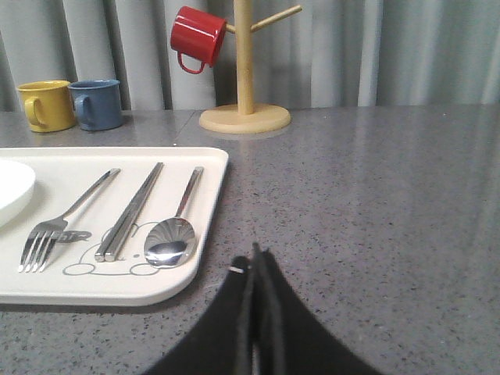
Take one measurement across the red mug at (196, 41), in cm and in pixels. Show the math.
True span ≈ 7.2 cm
Edge pixels: (171, 33), (219, 49)
Span in pixels = sqrt((219 - 171)^2 + (49 - 33)^2) = 51 px
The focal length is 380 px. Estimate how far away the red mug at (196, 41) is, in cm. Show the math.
Distance from the camera = focal length * true span / span in pixels = 380 * 7.2 / 51 = 53.6 cm
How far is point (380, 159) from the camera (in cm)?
45.1
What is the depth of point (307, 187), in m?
0.39
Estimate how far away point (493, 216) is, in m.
0.33
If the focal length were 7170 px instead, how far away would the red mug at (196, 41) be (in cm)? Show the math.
Distance from the camera = focal length * true span / span in pixels = 7170 * 7.2 / 51 = 1012.2 cm
